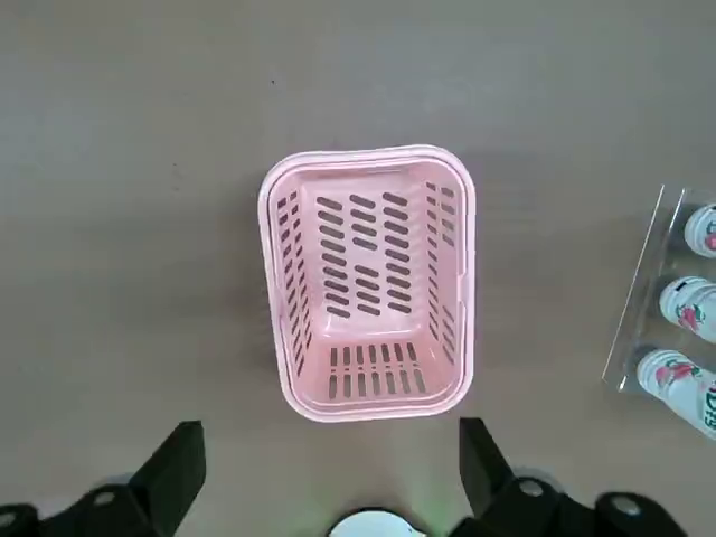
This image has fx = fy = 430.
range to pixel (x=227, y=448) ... 64.2 centimeters
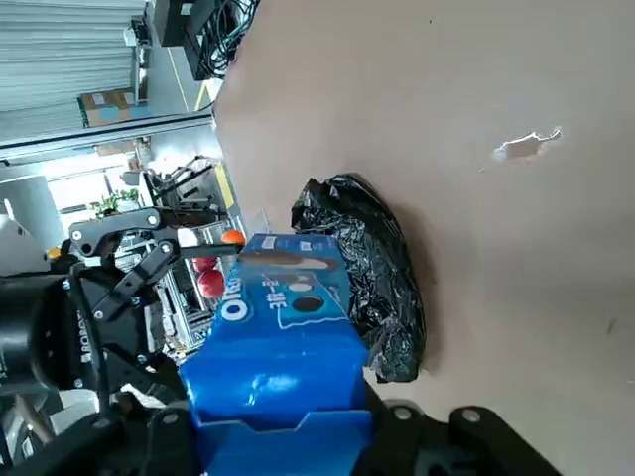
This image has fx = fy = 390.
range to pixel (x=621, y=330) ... 37.9 centimeters
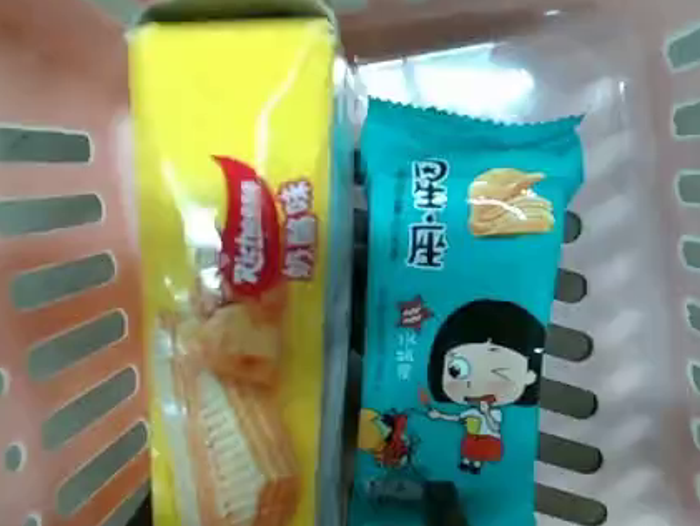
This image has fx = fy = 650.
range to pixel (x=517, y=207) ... 15.8 centimeters
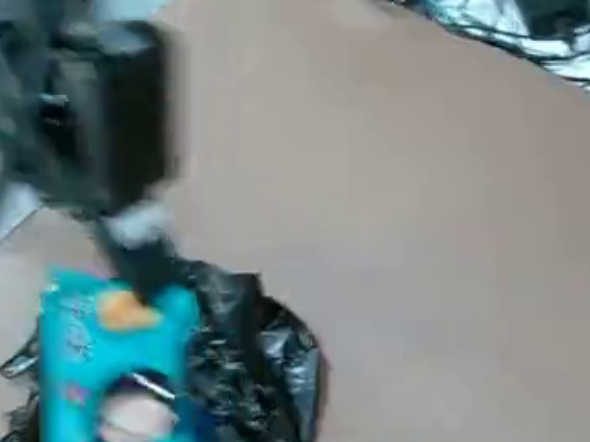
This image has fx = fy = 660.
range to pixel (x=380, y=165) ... 76.7 centimeters
